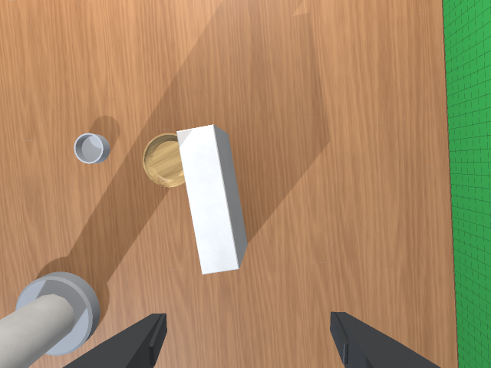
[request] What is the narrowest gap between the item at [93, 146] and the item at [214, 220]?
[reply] ~4 inches
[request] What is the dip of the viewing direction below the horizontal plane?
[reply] ~84°
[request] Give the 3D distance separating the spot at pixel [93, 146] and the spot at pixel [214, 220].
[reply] ~7 inches
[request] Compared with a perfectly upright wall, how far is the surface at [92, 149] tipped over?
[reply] ~90°
